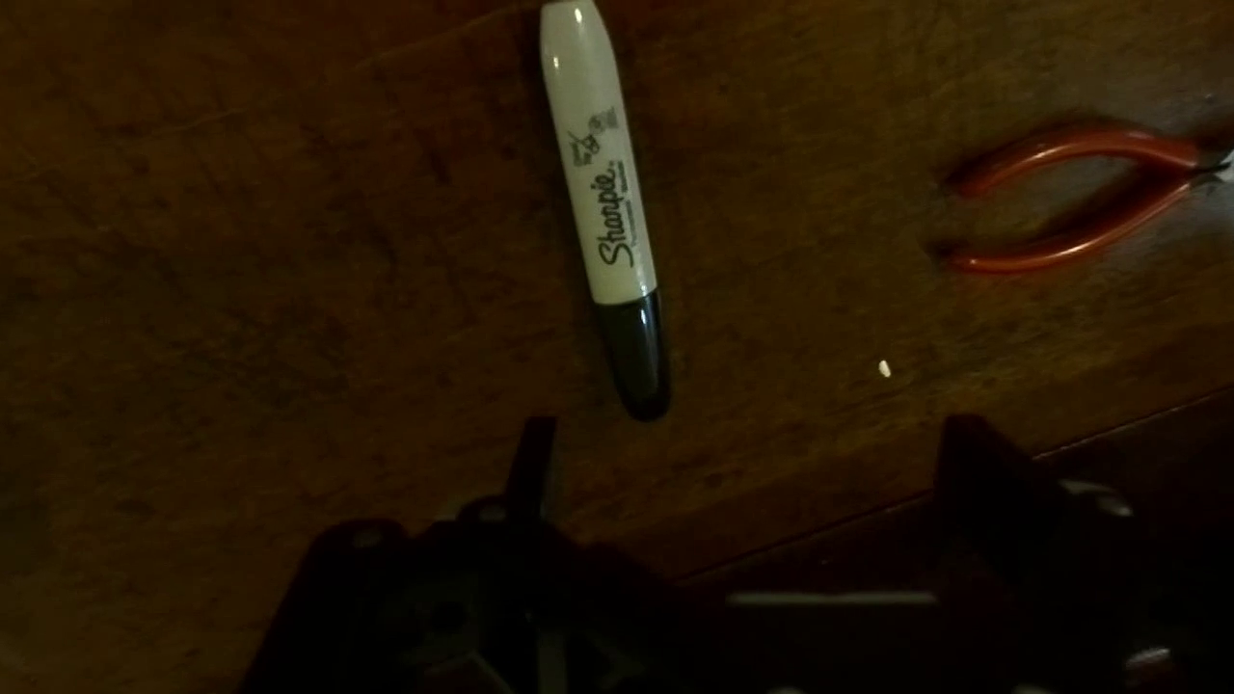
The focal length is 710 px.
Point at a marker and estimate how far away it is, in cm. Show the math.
Location: (605, 184)
Edge pixels: (574, 216), (643, 202)
Span in the image = √((643 − 574)² + (216 − 202)²) = 70 px
Real span ≈ 2.1 cm
Depth = focal length × real span ÷ span in the image = 710 × 2.1 ÷ 70 = 21.3 cm
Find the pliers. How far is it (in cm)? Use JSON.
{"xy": [1089, 146], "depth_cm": 22.5}
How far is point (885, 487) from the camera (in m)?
0.308
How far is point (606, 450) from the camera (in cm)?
27.6
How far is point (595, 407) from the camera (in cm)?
26.3
